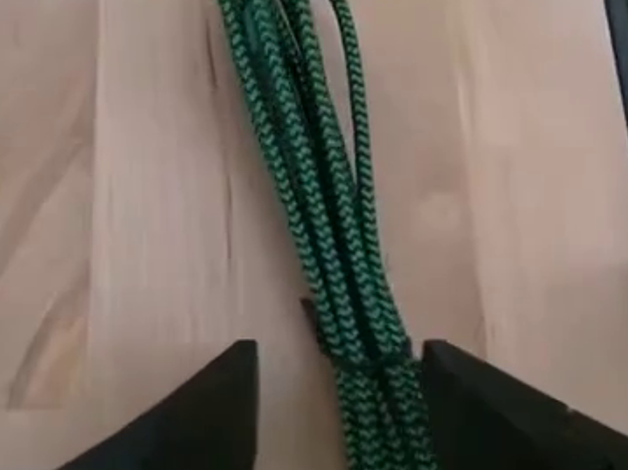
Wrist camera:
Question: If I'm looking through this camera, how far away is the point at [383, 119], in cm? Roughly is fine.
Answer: I'd estimate 15 cm.

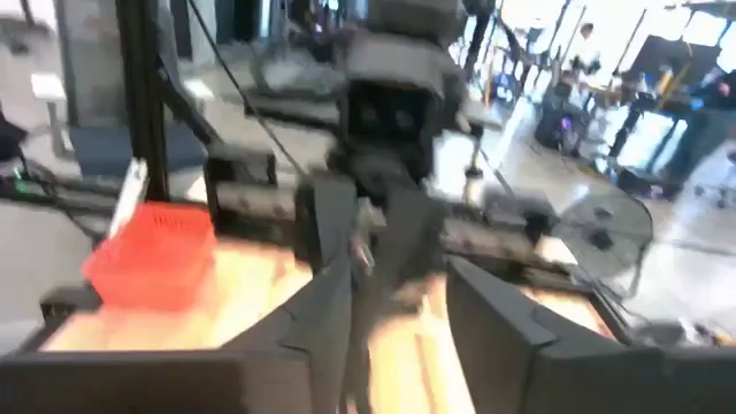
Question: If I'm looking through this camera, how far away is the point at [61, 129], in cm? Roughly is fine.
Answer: I'd estimate 164 cm.

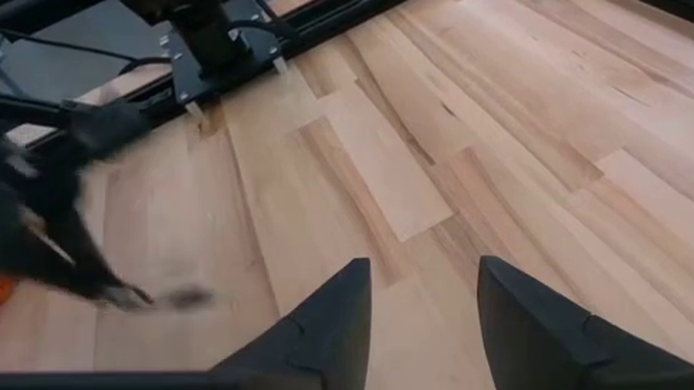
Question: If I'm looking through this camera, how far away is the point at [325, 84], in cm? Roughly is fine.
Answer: I'd estimate 47 cm.

